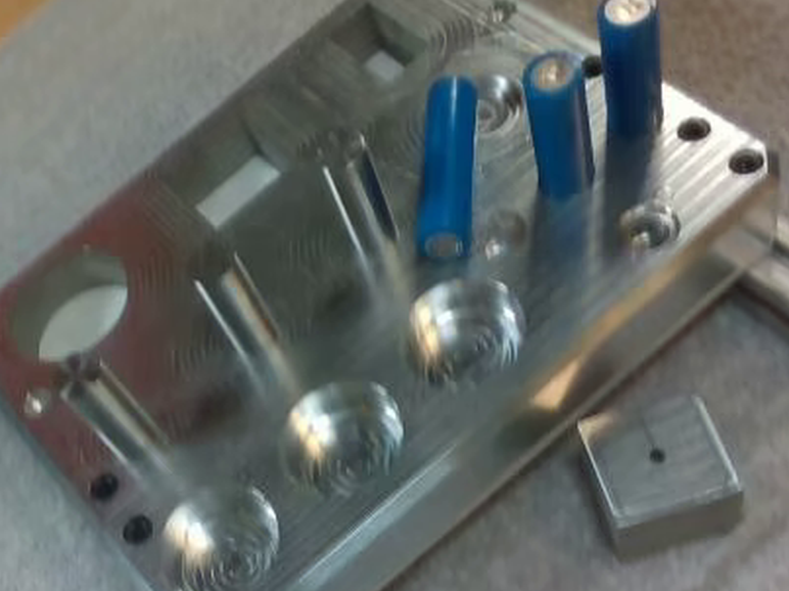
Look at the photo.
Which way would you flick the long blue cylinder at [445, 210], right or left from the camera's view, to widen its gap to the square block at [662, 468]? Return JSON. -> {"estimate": "left"}
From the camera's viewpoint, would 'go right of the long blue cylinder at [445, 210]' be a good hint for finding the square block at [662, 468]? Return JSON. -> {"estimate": "yes"}
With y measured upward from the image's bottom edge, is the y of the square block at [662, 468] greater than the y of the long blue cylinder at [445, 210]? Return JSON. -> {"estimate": "no"}
